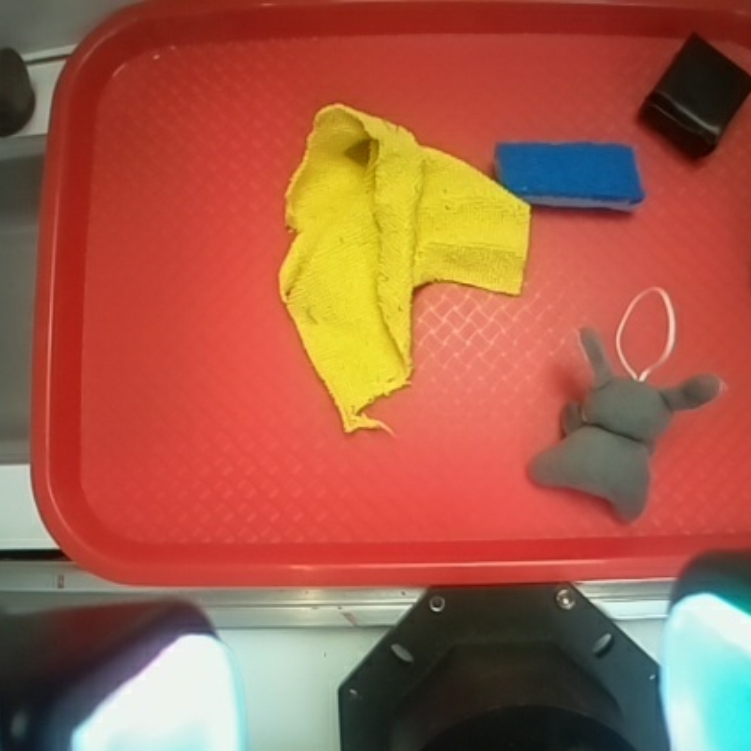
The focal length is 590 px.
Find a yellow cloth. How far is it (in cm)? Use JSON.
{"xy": [383, 257], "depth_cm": 26.9}
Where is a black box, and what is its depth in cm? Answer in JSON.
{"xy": [698, 98], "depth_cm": 27.9}
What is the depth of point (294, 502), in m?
0.285
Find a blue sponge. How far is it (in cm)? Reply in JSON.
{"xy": [572, 172], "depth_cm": 27.8}
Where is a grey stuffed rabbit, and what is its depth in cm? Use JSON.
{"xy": [613, 434], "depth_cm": 25.5}
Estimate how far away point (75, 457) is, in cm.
28.2
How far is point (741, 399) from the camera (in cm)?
29.0
